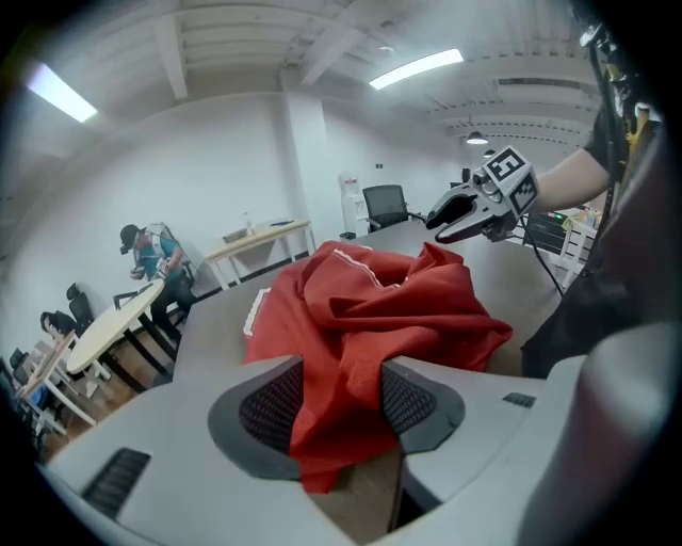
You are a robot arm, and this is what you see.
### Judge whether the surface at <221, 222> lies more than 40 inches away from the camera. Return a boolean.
True

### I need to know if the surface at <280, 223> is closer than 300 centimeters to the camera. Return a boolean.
True

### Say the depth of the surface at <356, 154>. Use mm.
2646 millimeters.

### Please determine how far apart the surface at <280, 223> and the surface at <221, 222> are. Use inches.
38.8 inches.

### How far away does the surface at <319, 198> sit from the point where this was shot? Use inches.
93.9 inches.

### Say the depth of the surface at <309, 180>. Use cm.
216.6 centimeters.

